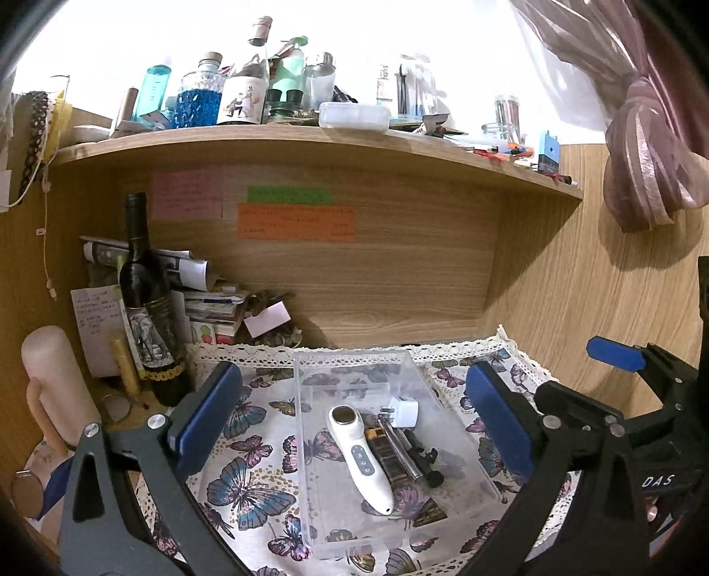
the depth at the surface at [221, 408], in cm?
The surface at [221, 408] sits about 8.2 centimeters away.
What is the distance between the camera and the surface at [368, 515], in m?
The depth is 0.195 meters.
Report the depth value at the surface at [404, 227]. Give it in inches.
Maybe 19.5 inches.
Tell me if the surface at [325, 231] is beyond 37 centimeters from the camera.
yes
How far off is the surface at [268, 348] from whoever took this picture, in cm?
Roughly 39.5 centimeters.
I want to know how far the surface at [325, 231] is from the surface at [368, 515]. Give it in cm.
Around 42.5 centimeters.
